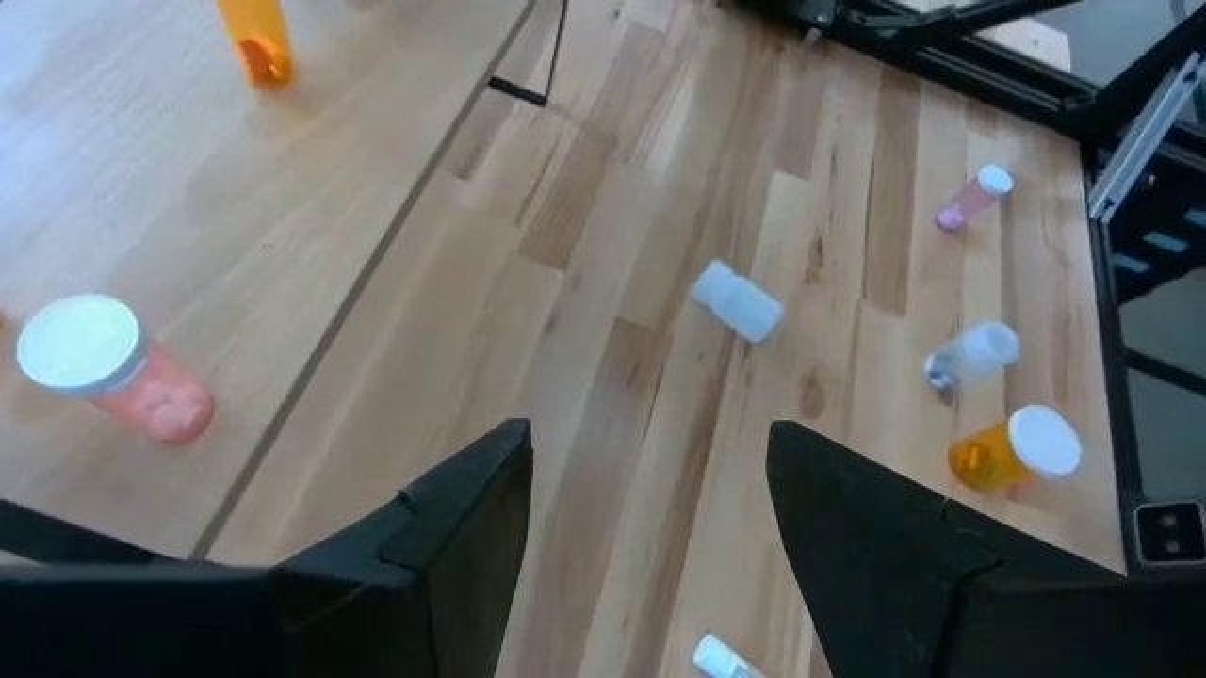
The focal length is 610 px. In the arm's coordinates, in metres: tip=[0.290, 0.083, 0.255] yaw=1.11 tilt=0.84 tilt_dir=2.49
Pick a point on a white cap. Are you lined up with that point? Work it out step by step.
White cap: pixel (104, 368)
Spot straight below the gripper: (532, 591)
Error right in the picture: about -0.128 m
Error up in the picture: about 0.033 m
Picture right, in the arm's axes = (cos(yaw), sin(yaw)) = (cos(1.11), sin(1.11)) = (0.445, 0.896)
Picture up, in the arm's axes = (-sin(yaw), cos(yaw)) = (-0.896, 0.445)
Move = error right * picture right + error up * picture up = -0.128 * (0.445, 0.896) + 0.033 * (-0.896, 0.445) = (-0.087, -0.100) m
Goal = tip + move = (0.290, 0.083) + (-0.087, -0.100) = (0.203, -0.017) m
Length of the move = sqrt((-0.087)^2 + (-0.100)^2) = 0.133 m
Lined up (within 0.02 m)? 0.133 >= 0.02, so no
